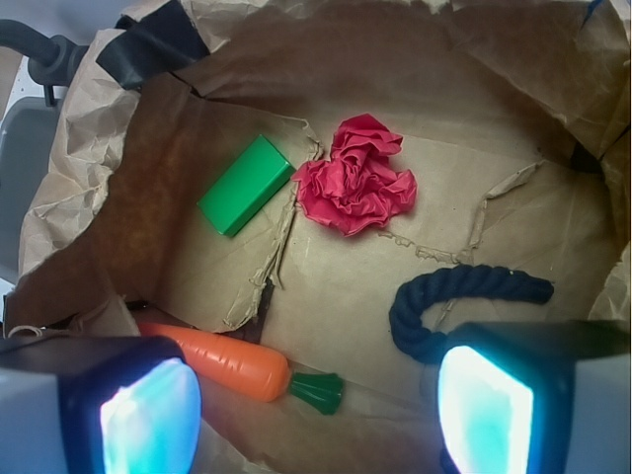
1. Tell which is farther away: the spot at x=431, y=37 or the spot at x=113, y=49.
the spot at x=431, y=37
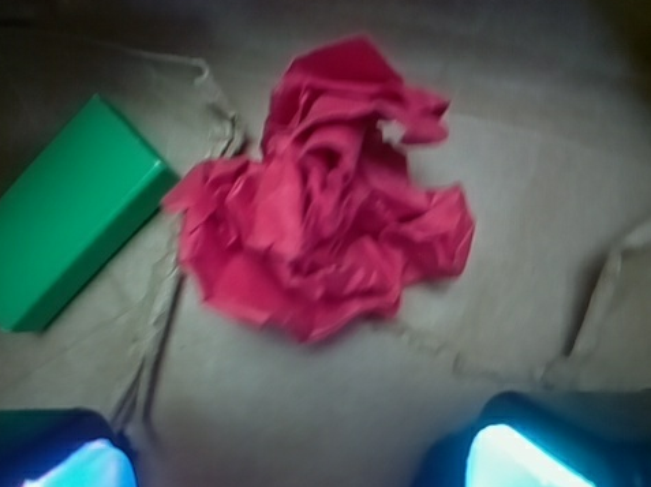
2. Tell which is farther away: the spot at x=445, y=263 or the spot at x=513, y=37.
the spot at x=513, y=37
